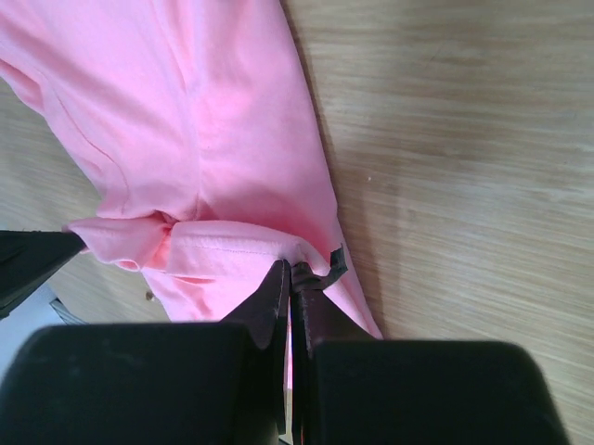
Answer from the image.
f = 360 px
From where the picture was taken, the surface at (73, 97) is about 21.6 centimetres away.
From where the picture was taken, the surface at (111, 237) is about 24.2 centimetres away.
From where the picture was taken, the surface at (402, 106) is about 13.6 centimetres away.
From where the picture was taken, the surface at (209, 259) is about 19.3 centimetres away.
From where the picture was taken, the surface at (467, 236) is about 15.6 centimetres away.
